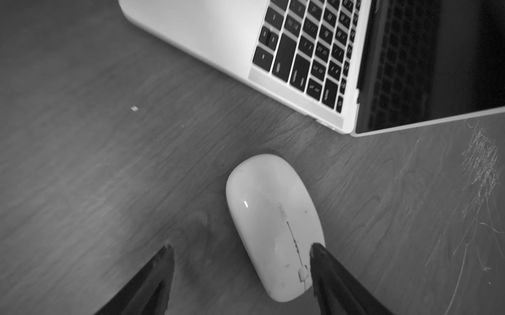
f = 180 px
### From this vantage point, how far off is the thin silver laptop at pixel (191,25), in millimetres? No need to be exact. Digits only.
130

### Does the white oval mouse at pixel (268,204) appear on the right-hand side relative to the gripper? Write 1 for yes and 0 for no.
1

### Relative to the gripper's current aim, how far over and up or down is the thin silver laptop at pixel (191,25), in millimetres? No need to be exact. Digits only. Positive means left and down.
41, -110

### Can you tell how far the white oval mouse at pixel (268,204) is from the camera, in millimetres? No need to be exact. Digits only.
125

